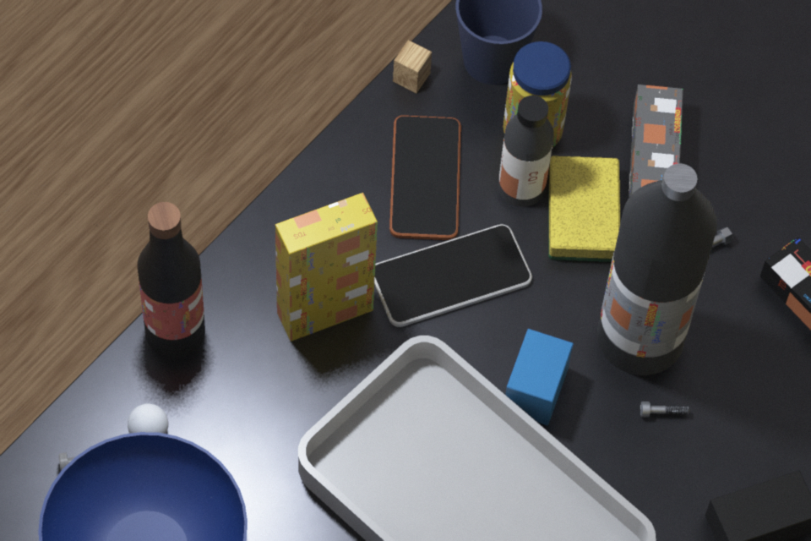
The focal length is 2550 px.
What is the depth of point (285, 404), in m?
2.516
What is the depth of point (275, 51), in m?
3.678
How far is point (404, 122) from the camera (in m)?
2.668
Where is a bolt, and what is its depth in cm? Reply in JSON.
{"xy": [661, 409], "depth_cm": 251.5}
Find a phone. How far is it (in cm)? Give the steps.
Pixel: (425, 177)
Edge pixels: (392, 176), (459, 179)
Size in the image = √((459 - 392)² + (179 - 176)²) = 67 px
Actual size ≈ 6.9 cm
Distance from the camera = focal length · actual size / size in the image = 2550 · 6.9 / 67 = 262.6 cm
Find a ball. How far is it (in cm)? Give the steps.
Pixel: (148, 419)
Edge pixels: (128, 418), (167, 418)
Size in the image = 167 - 128 = 39 px
Actual size ≈ 3.7 cm
Distance from the camera = focal length · actual size / size in the image = 2550 · 3.7 / 39 = 241.9 cm
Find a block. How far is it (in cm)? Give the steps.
Pixel: (412, 66)
Edge pixels: (402, 85), (422, 46)
Size in the image = √((422 - 402)² + (85 - 46)²) = 44 px
Actual size ≈ 4.7 cm
Distance from the camera = focal length · actual size / size in the image = 2550 · 4.7 / 44 = 272.4 cm
